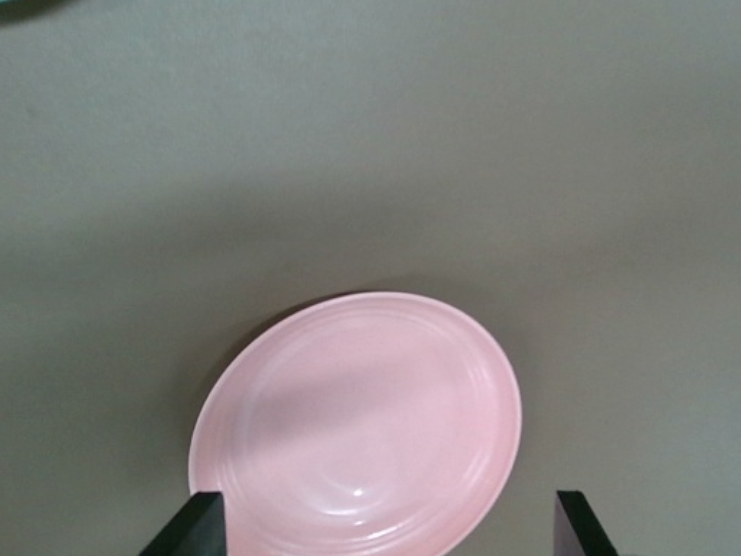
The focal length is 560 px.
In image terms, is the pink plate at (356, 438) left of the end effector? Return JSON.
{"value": true}

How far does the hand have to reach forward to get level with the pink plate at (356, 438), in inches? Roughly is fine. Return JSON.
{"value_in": 7}

